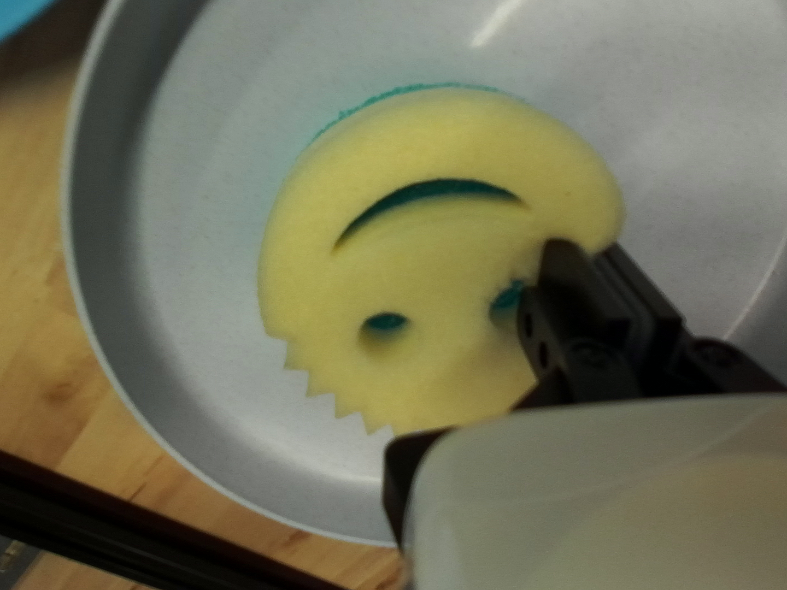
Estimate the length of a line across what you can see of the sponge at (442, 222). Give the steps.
Real span ≈ 10.0 cm
Edges: (336, 413), (512, 97)
Span in the image = √((512 − 336)² + (413 − 97)²) = 362 px
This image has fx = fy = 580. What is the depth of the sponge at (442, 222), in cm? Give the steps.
Depth = focal length × real span / span in the image = 580 × 10.0 / 362 = 16.0 cm
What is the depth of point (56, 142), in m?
0.17
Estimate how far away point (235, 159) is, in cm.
17.4
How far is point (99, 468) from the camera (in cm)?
23.9
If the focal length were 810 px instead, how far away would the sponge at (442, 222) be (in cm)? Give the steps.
Depth = focal length × real span / span in the image = 810 × 10.0 / 362 = 22.4 cm
